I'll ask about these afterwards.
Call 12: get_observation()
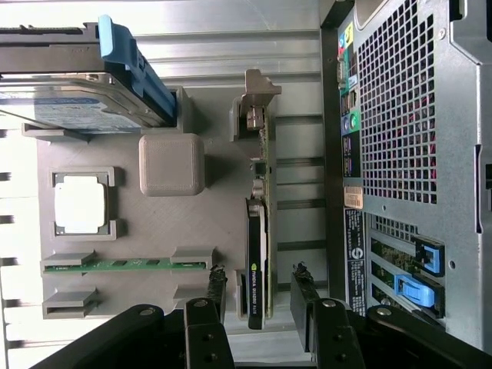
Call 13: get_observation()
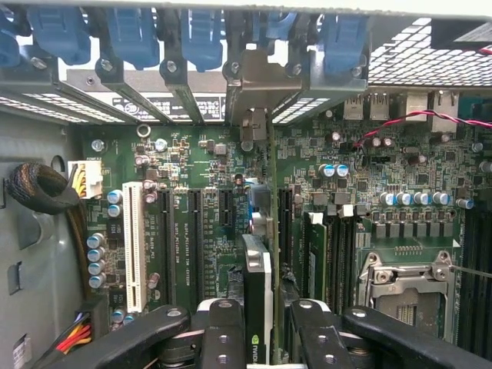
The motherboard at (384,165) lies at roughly nine inches from the camera.
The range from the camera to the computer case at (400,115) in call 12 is seven inches.
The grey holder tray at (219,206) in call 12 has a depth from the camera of eleven inches.
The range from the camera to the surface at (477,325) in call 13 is nine inches.
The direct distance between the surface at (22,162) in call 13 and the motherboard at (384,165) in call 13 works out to nine inches.
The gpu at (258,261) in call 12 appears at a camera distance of eight inches.
